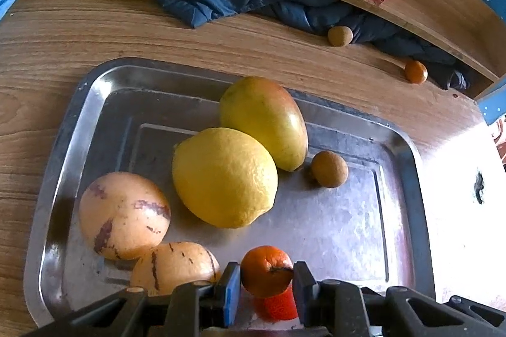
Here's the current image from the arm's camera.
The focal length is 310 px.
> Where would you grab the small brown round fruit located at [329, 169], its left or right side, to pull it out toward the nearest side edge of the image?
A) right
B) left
A)
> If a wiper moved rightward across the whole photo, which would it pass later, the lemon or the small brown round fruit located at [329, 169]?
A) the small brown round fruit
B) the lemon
A)
